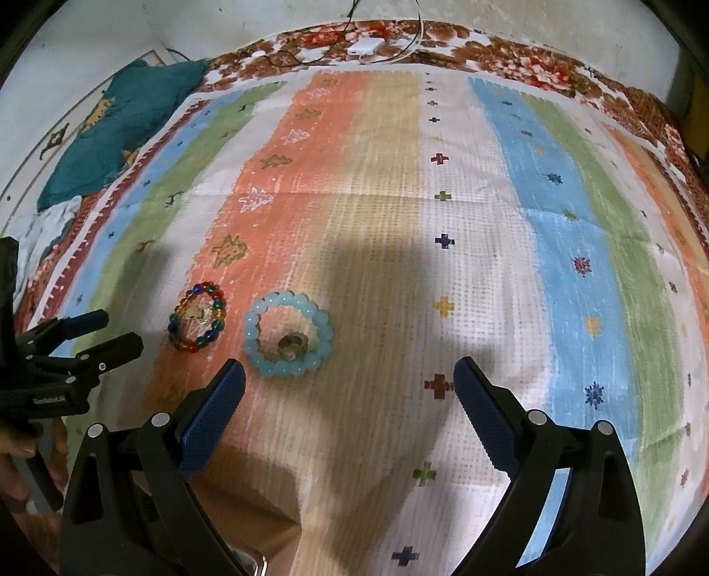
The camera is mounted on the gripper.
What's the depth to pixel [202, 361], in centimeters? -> 18.8 cm
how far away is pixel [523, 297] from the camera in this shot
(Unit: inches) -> 7.1 in
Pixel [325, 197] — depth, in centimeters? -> 25.6 cm
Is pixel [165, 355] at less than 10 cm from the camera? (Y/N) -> N
